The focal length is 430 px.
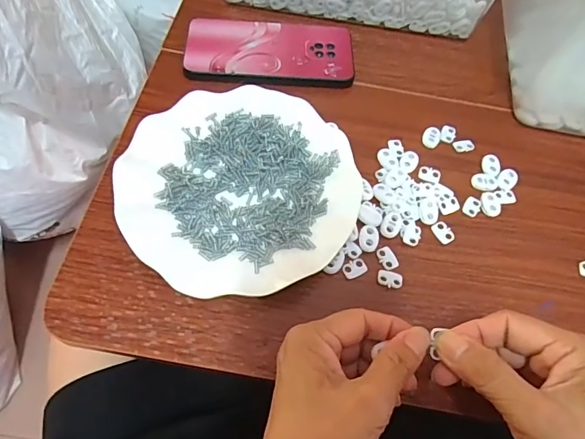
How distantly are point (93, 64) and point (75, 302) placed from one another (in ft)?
1.466

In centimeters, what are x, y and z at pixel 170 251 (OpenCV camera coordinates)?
(-8.9, 2.3, 31.2)

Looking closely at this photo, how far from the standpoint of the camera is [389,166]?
1.231 feet

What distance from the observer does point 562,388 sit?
0.733ft

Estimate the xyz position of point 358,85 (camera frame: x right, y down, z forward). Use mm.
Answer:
(66, -133, 427)

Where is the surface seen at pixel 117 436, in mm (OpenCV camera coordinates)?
(-144, 178, 353)

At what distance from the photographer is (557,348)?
234 millimetres

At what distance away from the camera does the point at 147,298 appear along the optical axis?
12.26 inches

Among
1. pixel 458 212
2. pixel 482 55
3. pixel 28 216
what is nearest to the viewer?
pixel 458 212

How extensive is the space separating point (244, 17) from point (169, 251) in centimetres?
28.2

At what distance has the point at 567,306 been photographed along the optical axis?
32.9 cm

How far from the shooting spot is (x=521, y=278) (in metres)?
0.340

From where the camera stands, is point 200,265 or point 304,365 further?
point 200,265

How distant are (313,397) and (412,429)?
0.704ft

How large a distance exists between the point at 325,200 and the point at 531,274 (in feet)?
0.573

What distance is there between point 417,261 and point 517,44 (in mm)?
285

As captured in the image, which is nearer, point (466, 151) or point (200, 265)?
point (200, 265)

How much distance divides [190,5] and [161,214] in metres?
0.264

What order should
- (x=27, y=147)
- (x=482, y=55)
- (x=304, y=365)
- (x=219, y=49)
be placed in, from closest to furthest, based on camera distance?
(x=304, y=365) < (x=219, y=49) < (x=482, y=55) < (x=27, y=147)

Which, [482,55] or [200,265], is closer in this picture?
[200,265]

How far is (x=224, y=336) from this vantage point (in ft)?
0.995

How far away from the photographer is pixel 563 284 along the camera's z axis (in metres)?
0.341

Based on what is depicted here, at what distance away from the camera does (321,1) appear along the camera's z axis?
1.479 ft
